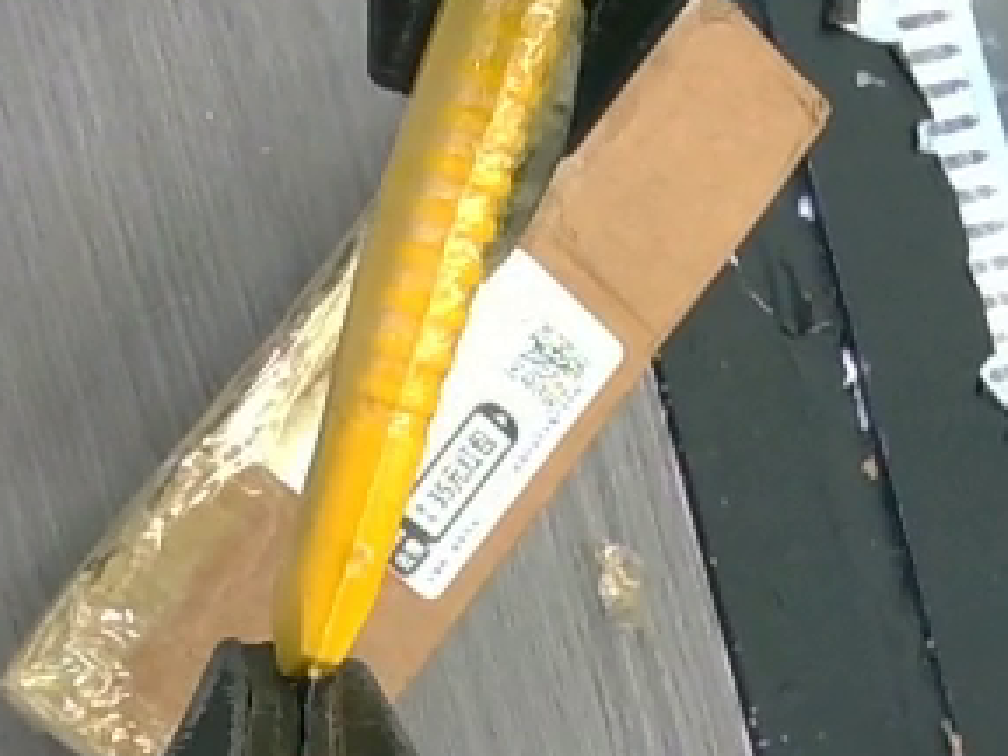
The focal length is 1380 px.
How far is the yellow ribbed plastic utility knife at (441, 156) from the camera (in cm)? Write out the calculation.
True size ≈ 1.0 cm
Opposite edges: (396, 140), (511, 181)
Size in pixels = √((511 − 396)² + (181 − 140)²) = 122 px
Distance from the camera = focal length × true size ÷ size in pixels = 1380 × 1.0 ÷ 122 = 11.3 cm
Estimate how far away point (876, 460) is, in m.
0.41
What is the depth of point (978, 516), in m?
0.41
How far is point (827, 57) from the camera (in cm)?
40.8
